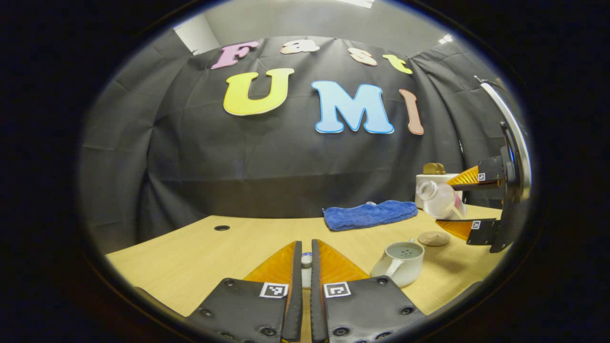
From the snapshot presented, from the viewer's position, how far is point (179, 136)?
53.7 centimetres

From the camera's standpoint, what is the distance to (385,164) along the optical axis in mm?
638

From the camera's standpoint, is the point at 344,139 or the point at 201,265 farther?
the point at 344,139

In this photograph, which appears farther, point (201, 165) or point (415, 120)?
point (415, 120)

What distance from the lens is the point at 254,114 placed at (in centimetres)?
58.7

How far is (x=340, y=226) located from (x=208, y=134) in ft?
2.218

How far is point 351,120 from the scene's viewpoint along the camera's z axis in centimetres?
62.9

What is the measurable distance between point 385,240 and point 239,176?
58.1 cm

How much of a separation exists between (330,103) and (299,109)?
0.497ft

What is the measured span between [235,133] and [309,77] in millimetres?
492

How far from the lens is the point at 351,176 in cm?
63.6

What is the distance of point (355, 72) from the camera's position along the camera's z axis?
637 millimetres

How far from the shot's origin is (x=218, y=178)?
0.575 m

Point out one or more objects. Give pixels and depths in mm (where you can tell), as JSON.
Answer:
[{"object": "bottle", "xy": [436, 199]}, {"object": "round coaster", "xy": [433, 238]}, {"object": "white box", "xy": [433, 177], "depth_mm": 449}, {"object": "wooden table", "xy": [190, 257], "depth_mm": 225}, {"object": "folded blue cloth", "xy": [370, 215], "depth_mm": 518}, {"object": "white teapot", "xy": [399, 265], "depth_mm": 141}]

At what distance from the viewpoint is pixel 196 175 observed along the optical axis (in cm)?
55.6

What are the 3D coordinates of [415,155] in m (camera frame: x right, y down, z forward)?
(0.596, -0.124, 0.644)

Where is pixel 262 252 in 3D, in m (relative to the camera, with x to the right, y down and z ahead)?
(-0.099, 0.209, 0.313)

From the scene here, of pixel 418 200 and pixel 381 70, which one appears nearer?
pixel 418 200
